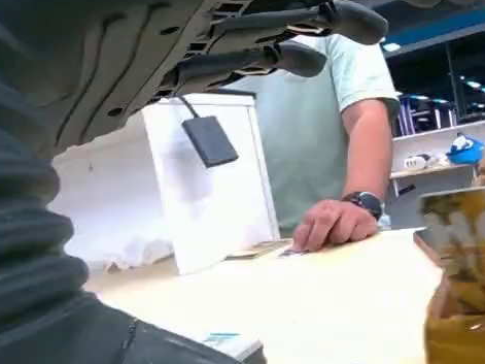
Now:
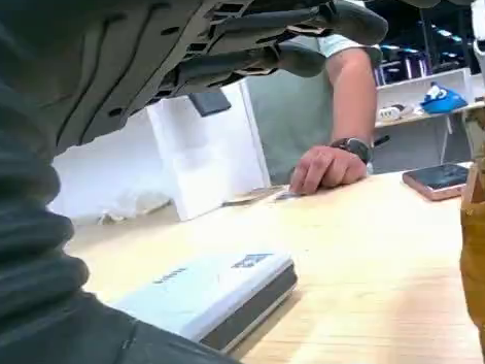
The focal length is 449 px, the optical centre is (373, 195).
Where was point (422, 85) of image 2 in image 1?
[449, 135]
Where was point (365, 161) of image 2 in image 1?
[377, 216]
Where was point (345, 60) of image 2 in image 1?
[362, 111]
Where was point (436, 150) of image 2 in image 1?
hidden
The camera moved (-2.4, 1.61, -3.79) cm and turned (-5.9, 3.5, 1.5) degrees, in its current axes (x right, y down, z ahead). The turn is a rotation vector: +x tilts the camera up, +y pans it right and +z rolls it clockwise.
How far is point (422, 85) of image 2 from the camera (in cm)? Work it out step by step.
Match in image 1: (449, 135)
Lens distortion: small
With the camera's turn undone = (449, 135) rotated by (5.9, -3.5, -1.5) degrees = (420, 86)
Shift in x = 420 − 422 = -2 px, too small to triangulate
Depth by eye ≈ 316.0 cm
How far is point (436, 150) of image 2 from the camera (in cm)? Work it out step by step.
Match in image 1: hidden, so can't triangulate
Depth by eye ≈ 323.0 cm
